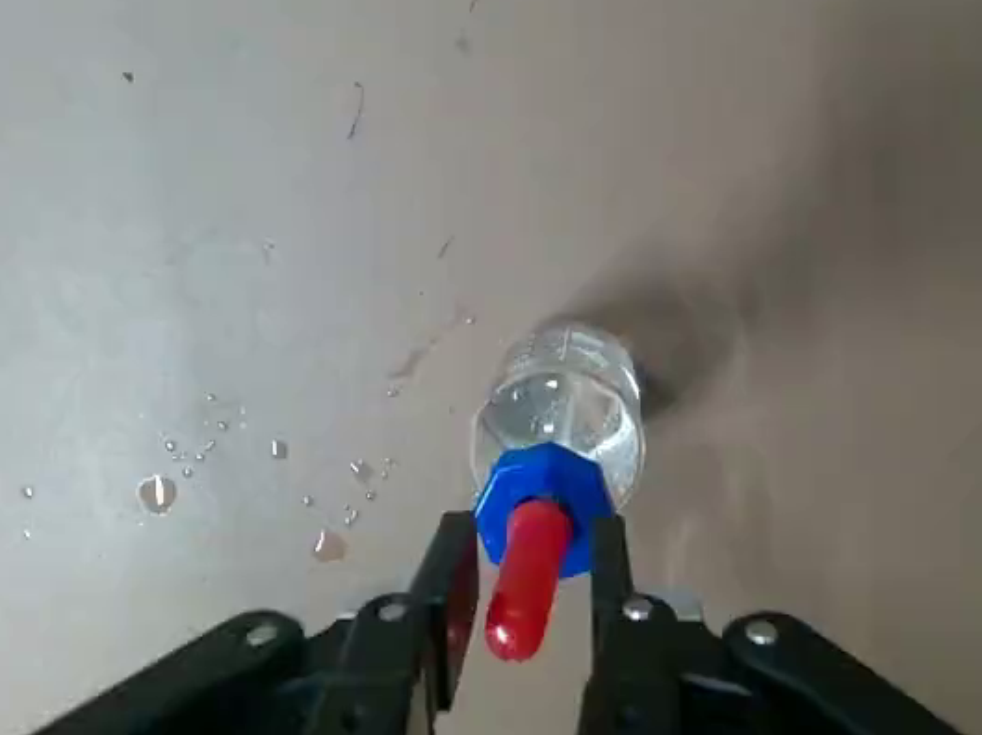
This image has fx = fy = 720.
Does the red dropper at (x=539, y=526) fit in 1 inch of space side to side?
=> yes
